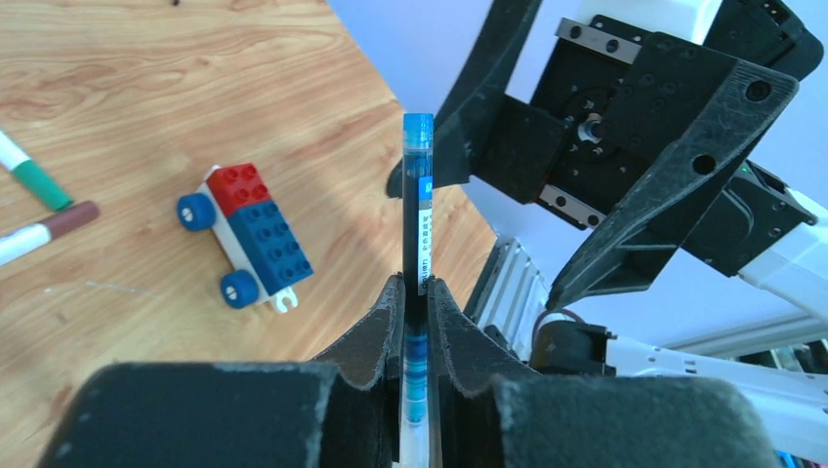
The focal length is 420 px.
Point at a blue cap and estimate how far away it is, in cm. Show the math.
Location: (418, 122)
Endpoints: (418, 113), (418, 147)
Span in the image = 147 - 113 = 34 px
Real span ≈ 1.0 cm
Distance from the camera = focal length × real span / span in the image = 420 × 1.0 / 34 = 12.4 cm
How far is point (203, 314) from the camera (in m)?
0.290
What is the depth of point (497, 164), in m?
0.242
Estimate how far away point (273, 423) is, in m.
0.032
